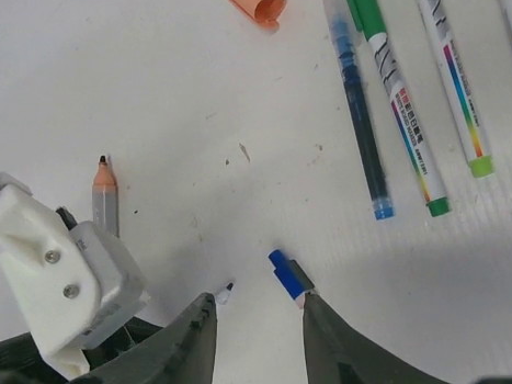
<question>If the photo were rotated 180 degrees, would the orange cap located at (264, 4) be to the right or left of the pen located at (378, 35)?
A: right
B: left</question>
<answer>A: right</answer>
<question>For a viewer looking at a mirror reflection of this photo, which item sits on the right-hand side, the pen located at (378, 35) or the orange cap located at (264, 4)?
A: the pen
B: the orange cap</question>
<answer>B: the orange cap</answer>
